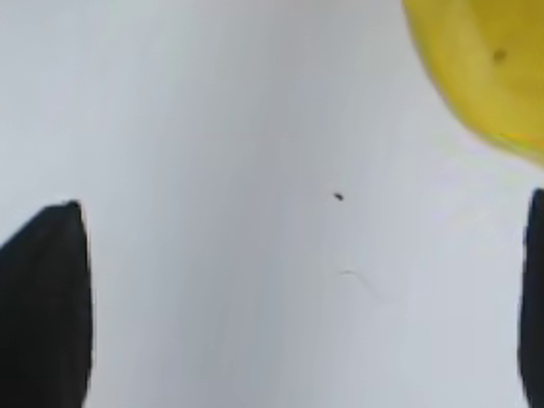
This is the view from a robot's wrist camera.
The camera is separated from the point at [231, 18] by 27.1 cm.
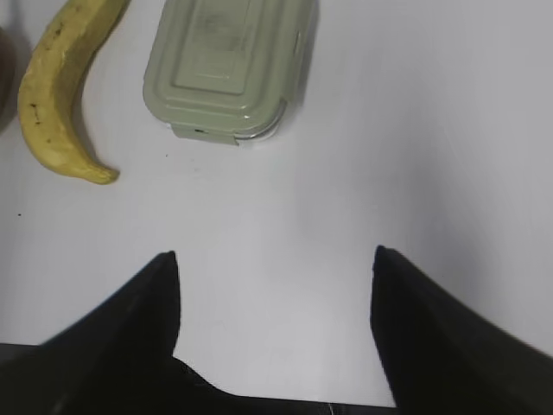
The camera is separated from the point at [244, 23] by 29.6 cm.
